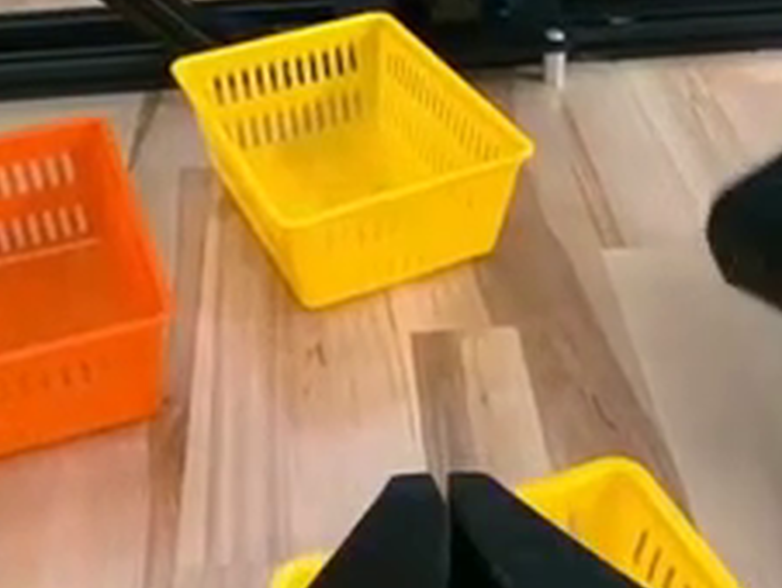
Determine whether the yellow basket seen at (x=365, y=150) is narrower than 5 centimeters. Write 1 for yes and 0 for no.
0
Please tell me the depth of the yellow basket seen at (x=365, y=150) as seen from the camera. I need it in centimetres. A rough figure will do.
Somewhere near 56 centimeters.
